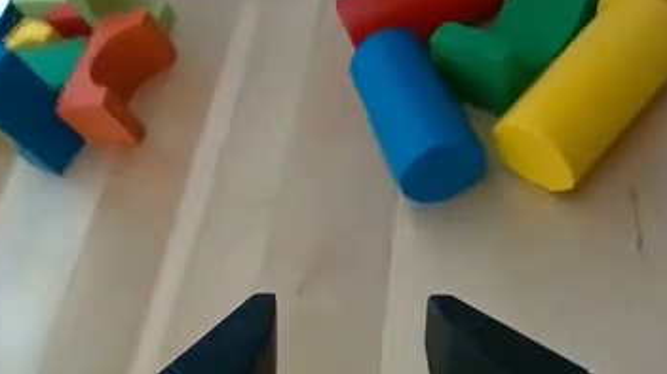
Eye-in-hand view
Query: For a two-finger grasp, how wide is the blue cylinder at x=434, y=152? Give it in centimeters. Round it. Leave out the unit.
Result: 3
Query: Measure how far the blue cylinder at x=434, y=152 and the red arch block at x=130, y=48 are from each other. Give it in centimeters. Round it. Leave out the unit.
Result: 18
